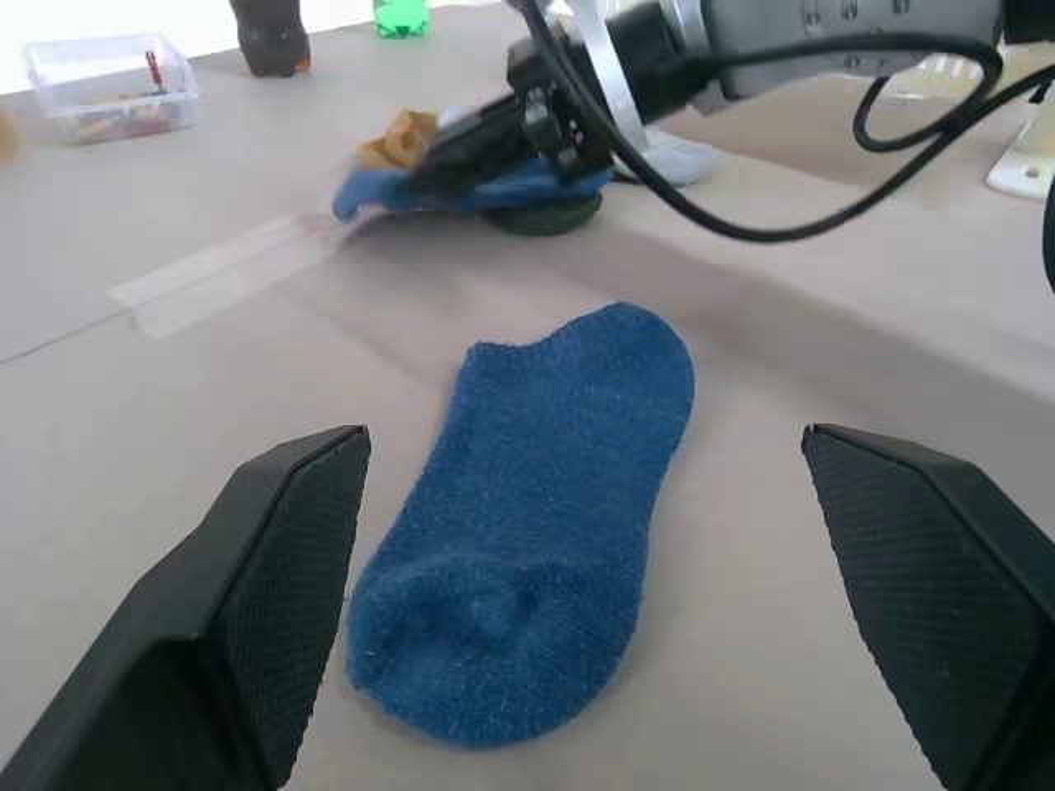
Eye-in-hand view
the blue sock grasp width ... 8 cm.
